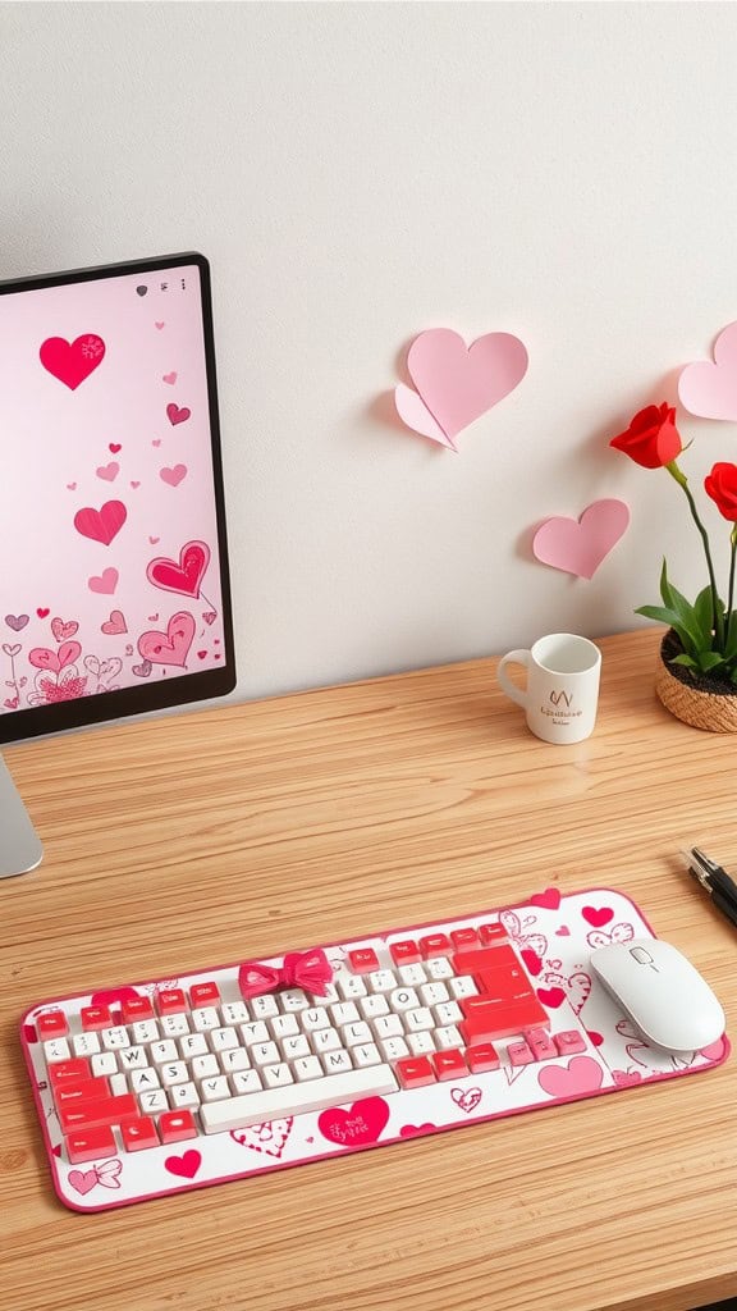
Camera distance of the white keycap at pixel (298, 1099)? Use a full sentence.
Along the camera's viewing axis, the white keycap at pixel (298, 1099) is 1.4 m out.
need distance the white ceramic mug at pixel (558, 686) to the white computer mouse at pixel (660, 992)
Use a full sentence.
Measured in 3D, the distance from the white ceramic mug at pixel (558, 686) to the white computer mouse at pixel (660, 992) is 0.3 m.
What distance is the pink bow on keyboard at pixel (287, 974) from the camera at? Use a full sentence.
From the viewpoint of this photo, the pink bow on keyboard at pixel (287, 974) is 1.4 m away.
Give me the range from the camera to the white computer mouse at pixel (660, 992). Use a full sentence.
From the viewpoint of this photo, the white computer mouse at pixel (660, 992) is 1.4 m away.
Are the camera and the white ceramic mug at pixel (558, 686) separated by more than 3.7 m? Answer yes or no.
no
What's the camera's distance to the pink paper heart at pixel (465, 374)? Use a full sentence.
Measured from the camera, the pink paper heart at pixel (465, 374) is 1.6 m away.
The surface at (729, 622) — depth? Use a full sentence.
Measured from the camera, the surface at (729, 622) is 1.7 m away.
